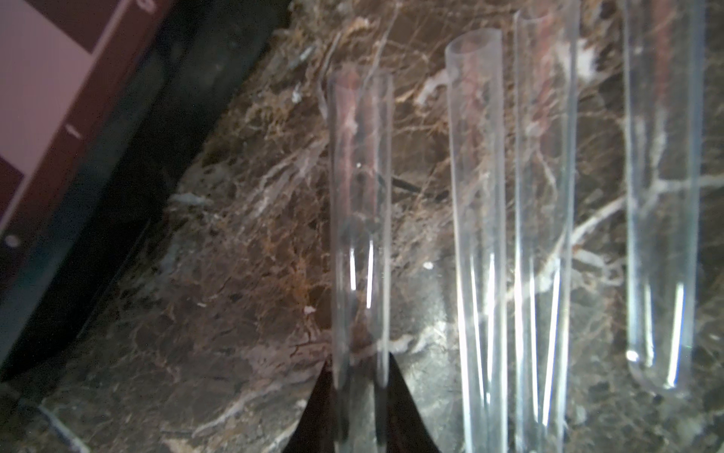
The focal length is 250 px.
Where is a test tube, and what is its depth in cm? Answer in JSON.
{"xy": [473, 54], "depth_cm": 8.3}
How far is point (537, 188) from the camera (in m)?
0.088
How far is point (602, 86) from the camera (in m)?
0.083
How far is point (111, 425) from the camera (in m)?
0.103
